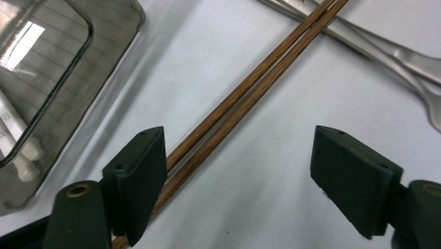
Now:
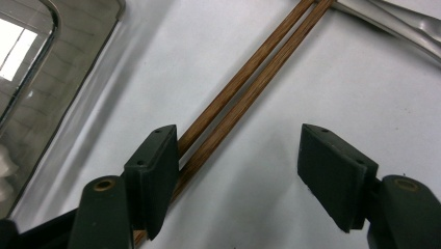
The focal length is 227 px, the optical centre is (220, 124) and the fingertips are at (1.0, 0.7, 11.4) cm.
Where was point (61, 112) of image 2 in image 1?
[84, 108]
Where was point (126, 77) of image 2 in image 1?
[142, 80]
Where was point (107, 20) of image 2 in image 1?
[129, 29]
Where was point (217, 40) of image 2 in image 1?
[223, 54]
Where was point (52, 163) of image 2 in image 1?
[73, 151]
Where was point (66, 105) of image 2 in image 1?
[88, 102]
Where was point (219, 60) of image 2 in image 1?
[224, 71]
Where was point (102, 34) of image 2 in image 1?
[123, 42]
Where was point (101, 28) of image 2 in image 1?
[122, 36]
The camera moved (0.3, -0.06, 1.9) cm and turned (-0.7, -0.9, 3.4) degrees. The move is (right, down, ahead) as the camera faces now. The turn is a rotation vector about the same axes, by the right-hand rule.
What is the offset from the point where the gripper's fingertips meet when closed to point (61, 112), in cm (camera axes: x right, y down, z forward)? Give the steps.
Same point in image 1: (84, 108)
Lens distortion: small
Corrected for the turn = (84, 108) rotated by (0.7, 0.9, -3.4) degrees = (88, 113)
Disparity in x = 88 - 61 = 27 px
Pixels from centre = 88 - 220 = -132 px
Depth = (focal length · move right - pixels from centre · move ahead) / disparity = (227 · 0.3 - (-132) · 1.9) / 27 = (68.1 - (-250.8)) / 27 = 318.9 / 27 = 11.8 cm
Right of the camera = (x - centre x) · depth / focal length = (61 - 220) · 11.8 / 227 = -8.3 cm
Down from the camera = (y - centre y) · depth / focal length = (112 - 124) · 11.8 / 227 = -0.6 cm
Offset = (right, down, depth) - fingertips = (-8.3, -0.6, 11.8) - (1.0, 0.7, 11.4) = (-9.3, -1.3, 0.4) cm
Between the fingers? no
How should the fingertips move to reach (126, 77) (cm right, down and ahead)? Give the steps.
Same point in image 1: (142, 80)
Lens distortion: small
Corrected for the turn = (142, 80) rotated by (0.7, 0.9, -3.4) degrees = (143, 82)
Disparity in x = 143 - 126 = 17 px
Pixels from centre = 143 - 220 = -77 px
Depth = (focal length · move right - pixels from centre · move ahead) / disparity = (227 · 0.3 - (-77) · 1.9) / 17 = (68.1 - (-146.3)) / 17 = 214.4 / 17 = 12.6 cm
Right of the camera = (x - centre x) · depth / focal length = (126 - 220) · 12.6 / 227 = -5.2 cm
Down from the camera = (y - centre y) · depth / focal length = (77 - 124) · 12.6 / 227 = -2.6 cm
Offset = (right, down, depth) - fingertips = (-5.2, -2.6, 12.6) - (1.0, 0.7, 11.4) = (-6.2, -3.3, 1.2) cm
Between the fingers? no
